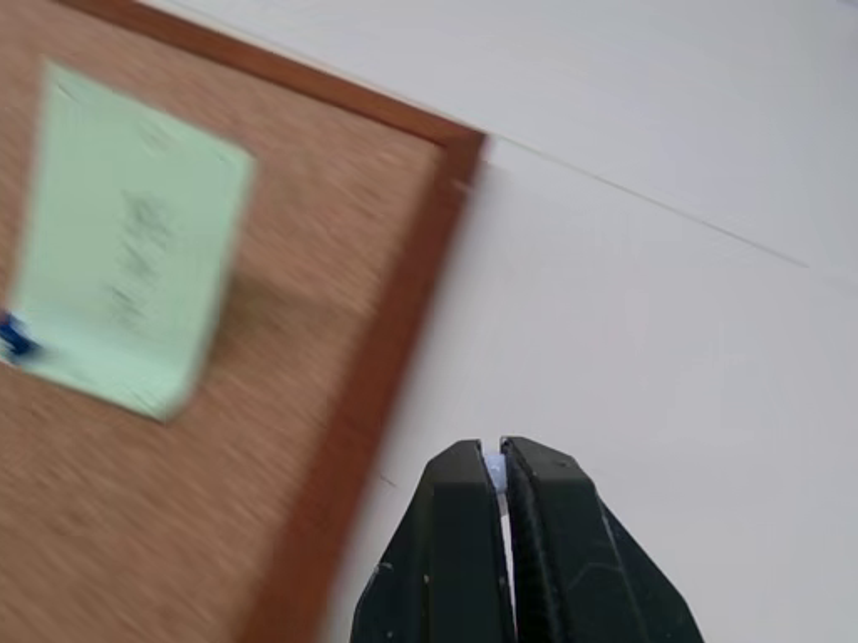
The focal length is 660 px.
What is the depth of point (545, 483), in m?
0.079
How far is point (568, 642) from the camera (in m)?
0.061
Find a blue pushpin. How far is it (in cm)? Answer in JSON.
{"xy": [7, 327], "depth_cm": 16.3}
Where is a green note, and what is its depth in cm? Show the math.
Pixel: (138, 193)
Edges: (83, 390), (153, 109)
Apparent span = √((153 - 83)² + (390 - 109)²) = 290 px
Physical span ≈ 7.1 cm
Distance from the camera = focal length · physical span / apparent span = 660 · 7.1 / 290 = 16.2 cm
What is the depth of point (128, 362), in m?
0.172
